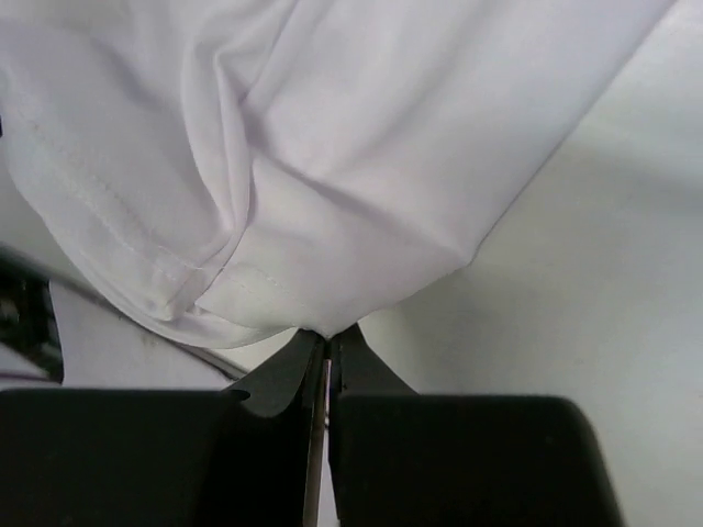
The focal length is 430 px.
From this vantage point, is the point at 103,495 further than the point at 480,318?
No

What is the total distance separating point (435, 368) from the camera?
0.209 m

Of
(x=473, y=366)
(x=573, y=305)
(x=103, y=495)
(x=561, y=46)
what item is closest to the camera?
(x=103, y=495)

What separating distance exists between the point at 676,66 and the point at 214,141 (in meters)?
0.159

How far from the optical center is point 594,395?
7.10 inches

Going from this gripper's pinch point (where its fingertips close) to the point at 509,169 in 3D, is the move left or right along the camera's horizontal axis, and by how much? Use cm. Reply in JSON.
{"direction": "right", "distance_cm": 6.5}

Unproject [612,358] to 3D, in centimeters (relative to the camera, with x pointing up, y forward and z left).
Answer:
(-3.6, 17.1, -10.5)

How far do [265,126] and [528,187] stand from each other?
0.107m

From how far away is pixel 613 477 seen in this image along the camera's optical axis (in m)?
0.191

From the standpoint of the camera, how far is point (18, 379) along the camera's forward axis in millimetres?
406

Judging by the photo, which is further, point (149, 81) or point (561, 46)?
point (149, 81)

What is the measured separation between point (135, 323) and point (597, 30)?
0.964ft

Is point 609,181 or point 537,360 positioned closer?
point 609,181

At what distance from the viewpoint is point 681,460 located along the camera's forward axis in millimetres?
176

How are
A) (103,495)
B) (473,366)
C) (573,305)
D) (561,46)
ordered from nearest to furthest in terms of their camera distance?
1. (103,495)
2. (561,46)
3. (573,305)
4. (473,366)

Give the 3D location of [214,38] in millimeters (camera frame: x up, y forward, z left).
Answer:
(92, 169, 54)

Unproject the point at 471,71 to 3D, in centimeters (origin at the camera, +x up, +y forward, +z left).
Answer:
(7.0, 15.0, -4.2)

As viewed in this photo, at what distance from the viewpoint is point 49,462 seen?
3.0 centimetres

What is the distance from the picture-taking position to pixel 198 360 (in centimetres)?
27.6

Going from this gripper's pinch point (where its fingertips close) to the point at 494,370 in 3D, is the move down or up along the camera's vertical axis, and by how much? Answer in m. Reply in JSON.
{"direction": "down", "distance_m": 0.029}

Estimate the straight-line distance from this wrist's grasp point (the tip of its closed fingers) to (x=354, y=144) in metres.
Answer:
0.069

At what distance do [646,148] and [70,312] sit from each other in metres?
0.363

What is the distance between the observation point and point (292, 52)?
16.6cm

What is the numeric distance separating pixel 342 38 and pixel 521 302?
0.412ft

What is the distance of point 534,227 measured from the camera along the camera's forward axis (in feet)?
0.539

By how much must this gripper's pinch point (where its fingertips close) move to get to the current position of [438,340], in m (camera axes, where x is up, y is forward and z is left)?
(-0.017, 0.052, -0.047)

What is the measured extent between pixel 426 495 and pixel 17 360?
48.6 cm
